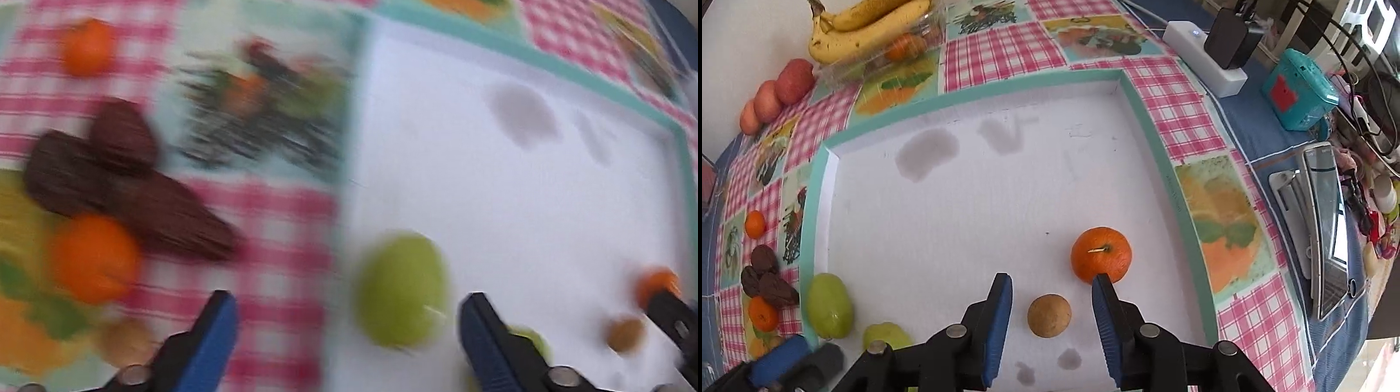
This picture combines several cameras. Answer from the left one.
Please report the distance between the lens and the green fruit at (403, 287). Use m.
The camera is 0.147 meters from the green fruit at (403, 287).

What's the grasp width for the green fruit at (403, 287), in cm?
Something like 3.8 centimeters.

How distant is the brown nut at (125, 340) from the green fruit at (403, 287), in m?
Looks like 0.114 meters.

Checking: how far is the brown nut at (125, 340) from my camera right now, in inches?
That's 5.2 inches.

